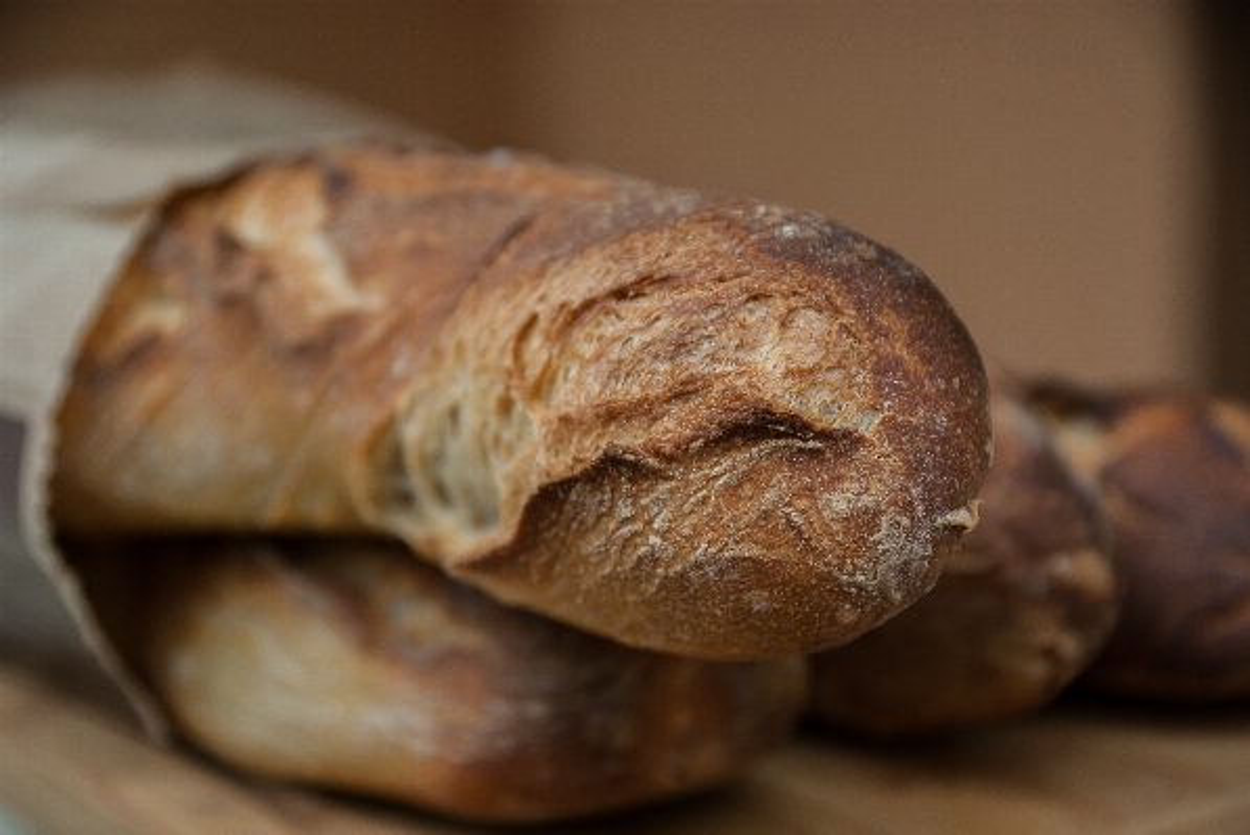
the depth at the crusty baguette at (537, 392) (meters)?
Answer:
0.321 m
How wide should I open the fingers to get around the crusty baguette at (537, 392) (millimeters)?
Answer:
67 mm
